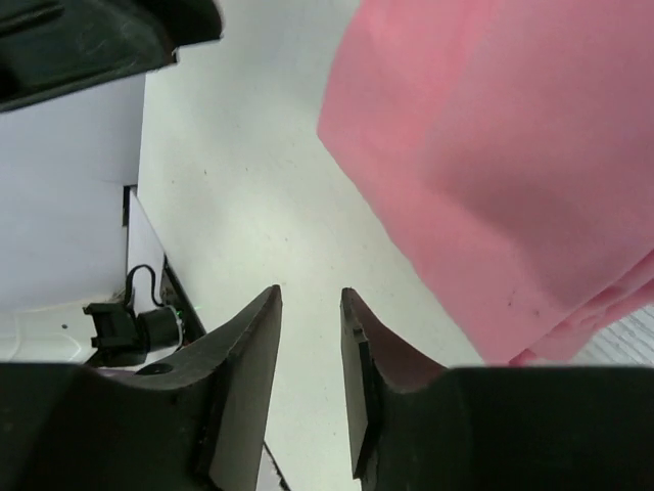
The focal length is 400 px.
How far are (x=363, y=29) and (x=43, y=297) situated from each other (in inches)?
34.36

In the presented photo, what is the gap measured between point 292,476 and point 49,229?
2.102 feet

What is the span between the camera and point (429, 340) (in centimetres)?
26.2

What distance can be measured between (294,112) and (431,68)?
155mm

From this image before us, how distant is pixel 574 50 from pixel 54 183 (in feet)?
2.58

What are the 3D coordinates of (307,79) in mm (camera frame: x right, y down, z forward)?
(-16, -139, 321)

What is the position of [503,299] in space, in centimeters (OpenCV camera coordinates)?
(8.3, 2.2, 18.7)

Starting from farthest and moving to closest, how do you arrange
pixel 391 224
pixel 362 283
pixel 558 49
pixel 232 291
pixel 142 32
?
pixel 232 291 → pixel 362 283 → pixel 391 224 → pixel 558 49 → pixel 142 32

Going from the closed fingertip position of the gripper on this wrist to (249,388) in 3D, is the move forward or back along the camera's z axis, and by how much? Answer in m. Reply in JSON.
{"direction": "back", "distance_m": 0.063}

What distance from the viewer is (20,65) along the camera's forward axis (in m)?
0.14

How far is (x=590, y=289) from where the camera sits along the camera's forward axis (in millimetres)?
156

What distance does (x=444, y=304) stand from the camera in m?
0.23

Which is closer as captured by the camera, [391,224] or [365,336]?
[365,336]

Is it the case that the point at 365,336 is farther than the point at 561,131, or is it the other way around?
the point at 561,131

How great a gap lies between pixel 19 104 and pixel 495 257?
206mm

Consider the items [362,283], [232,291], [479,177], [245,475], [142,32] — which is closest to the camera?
[245,475]

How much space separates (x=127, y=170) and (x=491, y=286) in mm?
748

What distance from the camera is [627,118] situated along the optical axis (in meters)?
0.15

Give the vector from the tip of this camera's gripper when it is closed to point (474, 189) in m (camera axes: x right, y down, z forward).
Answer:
(0.079, -0.047, 0.046)

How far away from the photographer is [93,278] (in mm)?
869

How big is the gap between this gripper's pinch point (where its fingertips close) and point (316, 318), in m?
0.21

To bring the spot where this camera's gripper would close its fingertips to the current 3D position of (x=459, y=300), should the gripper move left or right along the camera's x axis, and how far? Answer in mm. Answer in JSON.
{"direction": "right", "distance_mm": 77}

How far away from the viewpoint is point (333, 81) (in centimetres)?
26.2

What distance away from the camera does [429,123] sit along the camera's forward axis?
212 millimetres

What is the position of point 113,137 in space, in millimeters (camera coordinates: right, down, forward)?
(-378, -202, 702)

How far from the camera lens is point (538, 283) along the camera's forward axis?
17.2 centimetres
